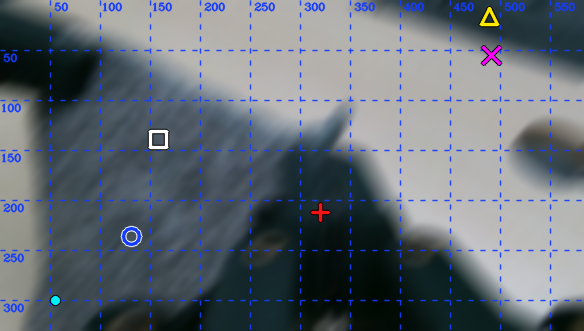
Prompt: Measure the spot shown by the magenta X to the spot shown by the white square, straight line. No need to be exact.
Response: ~29 cm

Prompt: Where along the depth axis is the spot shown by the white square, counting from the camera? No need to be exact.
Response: ~15 cm

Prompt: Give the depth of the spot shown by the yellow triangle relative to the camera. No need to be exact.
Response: ~137 cm

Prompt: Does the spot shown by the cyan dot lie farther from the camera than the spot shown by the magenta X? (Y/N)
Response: N

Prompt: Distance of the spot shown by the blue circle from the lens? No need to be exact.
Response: ~15 cm

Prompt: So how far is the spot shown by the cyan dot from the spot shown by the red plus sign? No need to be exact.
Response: ~13 cm

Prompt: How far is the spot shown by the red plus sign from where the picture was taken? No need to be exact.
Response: ~8 cm

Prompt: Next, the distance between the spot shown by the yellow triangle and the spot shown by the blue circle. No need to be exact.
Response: ~149 cm

